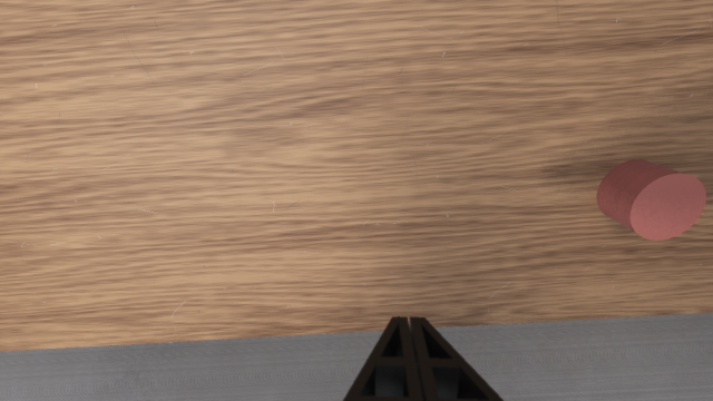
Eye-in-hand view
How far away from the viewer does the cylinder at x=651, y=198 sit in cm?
16.6 centimeters
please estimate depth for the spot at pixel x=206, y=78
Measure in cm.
17.2 centimeters
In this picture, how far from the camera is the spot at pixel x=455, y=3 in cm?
16.0 centimeters
